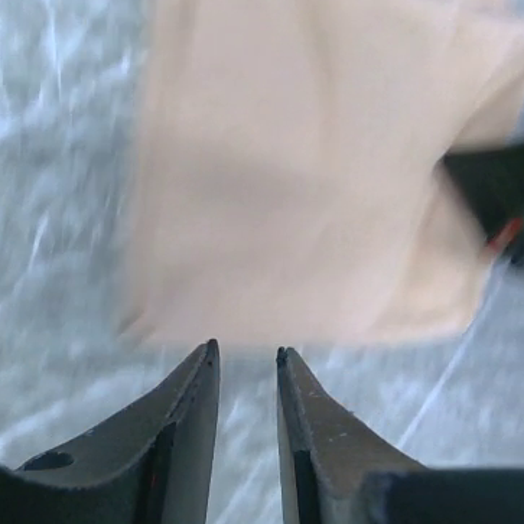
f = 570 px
How far into the scene is the tan shirt at 300,158, counting from the camera, in m?
Approx. 0.312 m.
How far laterally do the gripper fingers have to travel to be aligned with the tan shirt at 300,158, in m?
Right by 0.021 m.
